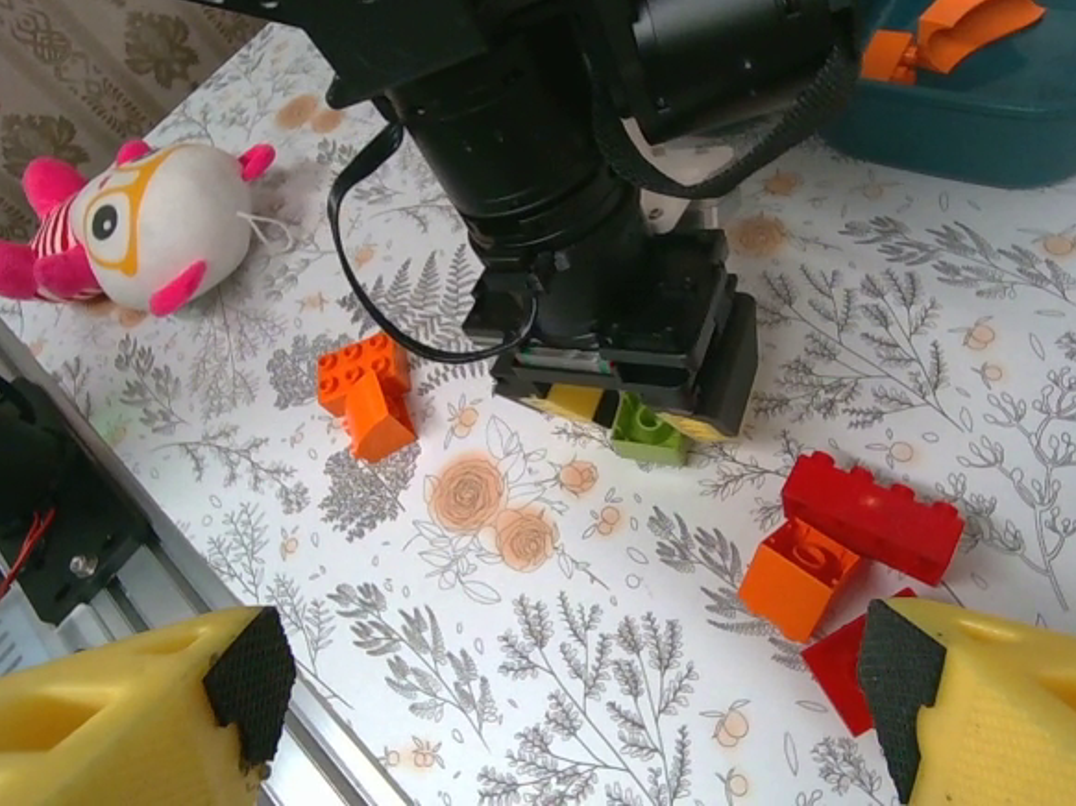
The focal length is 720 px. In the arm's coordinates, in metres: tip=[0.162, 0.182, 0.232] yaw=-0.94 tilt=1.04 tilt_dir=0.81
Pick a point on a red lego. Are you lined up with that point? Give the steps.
Red lego: at (871, 514)
Spot straight below the gripper: (743, 757)
Error right in the image: about 0.062 m
Error up in the image: about 0.076 m
Image right, in the arm's axes = (cos(yaw), sin(yaw)) = (cos(-0.94), sin(-0.94)) = (0.590, -0.808)
Image up, in the arm's axes = (-sin(yaw), cos(yaw)) = (0.808, 0.590)
Move = error right * image right + error up * image up = 0.062 * (0.590, -0.808) + 0.076 * (0.808, 0.590) = (0.098, -0.005) m
Target = tip + move = (0.162, 0.182) + (0.098, -0.005) = (0.260, 0.177) m
Length of the move = sqrt(0.098^2 + (-0.005)^2) = 0.098 m
Lined up (within 0.02 m)? 0.098 >= 0.02, so no
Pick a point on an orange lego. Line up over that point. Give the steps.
Orange lego: at (801, 573)
Spot straight below the gripper: (743, 757)
Error right in the image: about 0.033 m
Error up in the image: about 0.057 m
Image right, in the arm's axes = (cos(yaw), sin(yaw)) = (cos(-0.94), sin(-0.94)) = (0.590, -0.808)
Image up, in the arm's axes = (-sin(yaw), cos(yaw)) = (0.808, 0.590)
Move = error right * image right + error up * image up = 0.033 * (0.590, -0.808) + 0.057 * (0.808, 0.590) = (0.066, 0.007) m
Target = tip + move = (0.162, 0.182) + (0.066, 0.007) = (0.228, 0.189) m
Length of the move = sqrt(0.066^2 + 0.007^2) = 0.066 m
Already lined up (within 0.02 m)? 0.066 >= 0.02, so no
